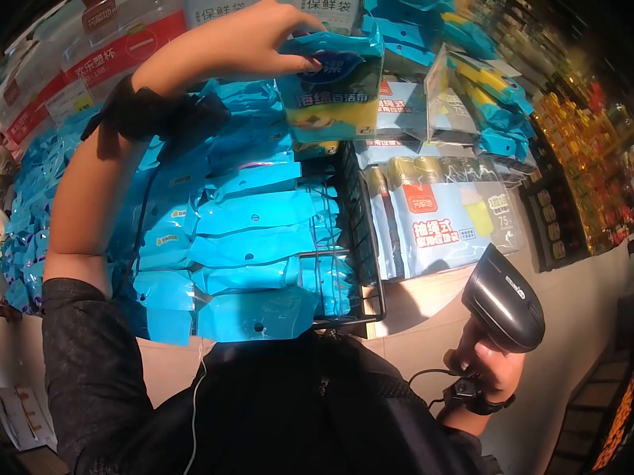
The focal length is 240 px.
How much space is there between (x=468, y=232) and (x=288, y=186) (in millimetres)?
233

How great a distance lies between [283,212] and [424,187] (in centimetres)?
17.9

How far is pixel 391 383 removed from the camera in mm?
255

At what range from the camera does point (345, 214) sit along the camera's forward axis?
0.450 meters

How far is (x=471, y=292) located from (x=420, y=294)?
0.273m

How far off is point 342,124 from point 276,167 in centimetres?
9.6

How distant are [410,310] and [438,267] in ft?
0.550

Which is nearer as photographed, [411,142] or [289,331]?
[289,331]

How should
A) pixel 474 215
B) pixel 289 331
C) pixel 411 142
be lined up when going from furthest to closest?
pixel 411 142, pixel 474 215, pixel 289 331

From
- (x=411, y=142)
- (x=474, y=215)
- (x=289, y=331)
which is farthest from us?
(x=411, y=142)

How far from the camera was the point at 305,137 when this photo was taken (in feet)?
0.971

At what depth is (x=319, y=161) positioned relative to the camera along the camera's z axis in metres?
0.498

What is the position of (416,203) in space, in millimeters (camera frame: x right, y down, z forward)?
(120, -41, 274)

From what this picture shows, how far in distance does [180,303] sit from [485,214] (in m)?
0.393

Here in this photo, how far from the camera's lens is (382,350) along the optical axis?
133.4 cm

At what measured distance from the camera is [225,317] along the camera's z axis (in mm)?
226

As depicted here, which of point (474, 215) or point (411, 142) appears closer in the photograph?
point (474, 215)

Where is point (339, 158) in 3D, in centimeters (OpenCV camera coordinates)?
(4.5, -16.0, 47.2)

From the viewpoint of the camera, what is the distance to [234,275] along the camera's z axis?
0.792 feet

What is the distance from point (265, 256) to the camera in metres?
0.239

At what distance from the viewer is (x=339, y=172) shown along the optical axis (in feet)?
1.533

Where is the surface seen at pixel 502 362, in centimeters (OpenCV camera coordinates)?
(16.9, 11.1, 14.9)
